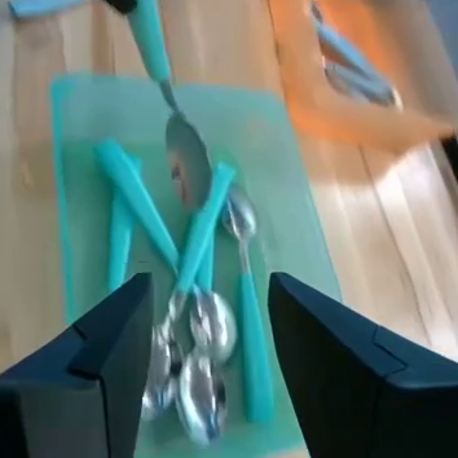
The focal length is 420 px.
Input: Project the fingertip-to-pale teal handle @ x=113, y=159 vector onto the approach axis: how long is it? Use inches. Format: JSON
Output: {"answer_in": 8.6}
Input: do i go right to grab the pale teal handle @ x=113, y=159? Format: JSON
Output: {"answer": false}
